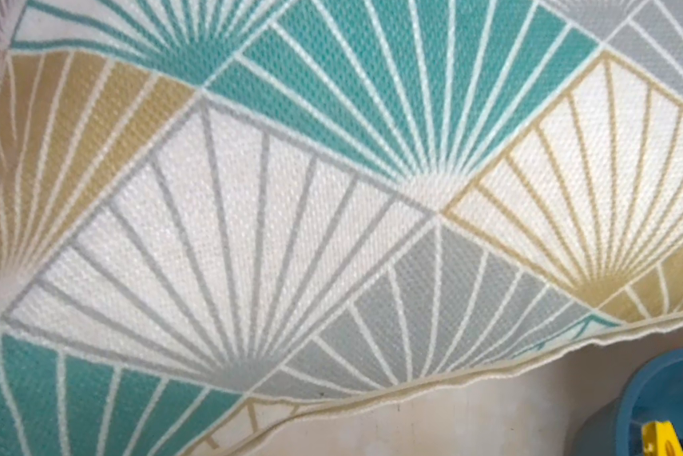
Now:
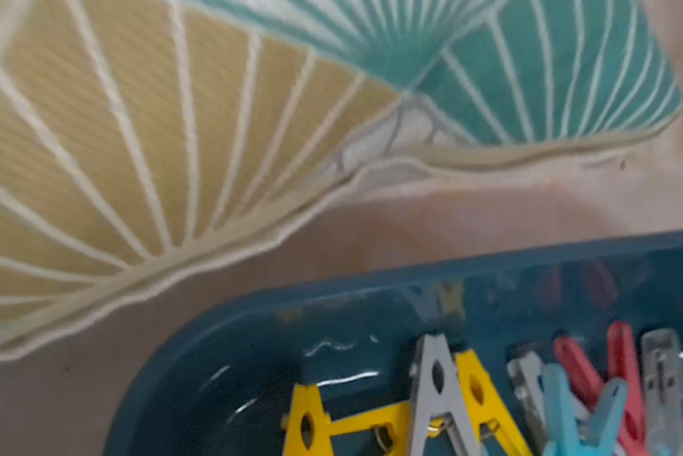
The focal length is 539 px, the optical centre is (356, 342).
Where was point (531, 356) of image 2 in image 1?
out of view
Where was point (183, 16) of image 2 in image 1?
out of view
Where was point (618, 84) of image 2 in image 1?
out of view
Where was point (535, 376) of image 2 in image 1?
out of view
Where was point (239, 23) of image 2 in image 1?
out of view
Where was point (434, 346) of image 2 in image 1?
out of view
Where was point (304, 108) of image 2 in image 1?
out of view
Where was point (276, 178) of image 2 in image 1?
out of view
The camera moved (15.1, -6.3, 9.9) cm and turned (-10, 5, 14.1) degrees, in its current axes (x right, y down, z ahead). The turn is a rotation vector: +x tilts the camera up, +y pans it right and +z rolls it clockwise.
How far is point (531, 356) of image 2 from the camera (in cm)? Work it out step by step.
Same point in image 1: out of view, so can't triangulate
Depth by eye: about 21.6 cm
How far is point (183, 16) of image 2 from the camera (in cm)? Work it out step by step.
Same point in image 1: out of view, so can't triangulate
Depth by eye: about 9.6 cm
